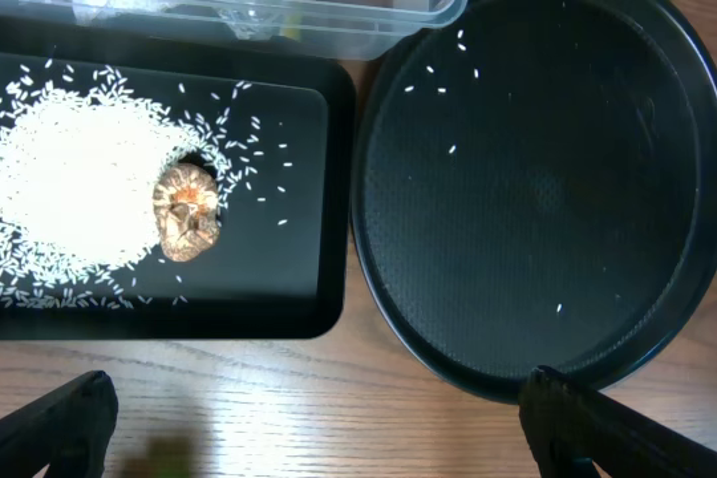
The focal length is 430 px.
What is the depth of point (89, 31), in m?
0.258
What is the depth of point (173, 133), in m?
0.297
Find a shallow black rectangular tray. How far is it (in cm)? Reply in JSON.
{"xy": [264, 283], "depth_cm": 32.3}
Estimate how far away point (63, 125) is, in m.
0.282
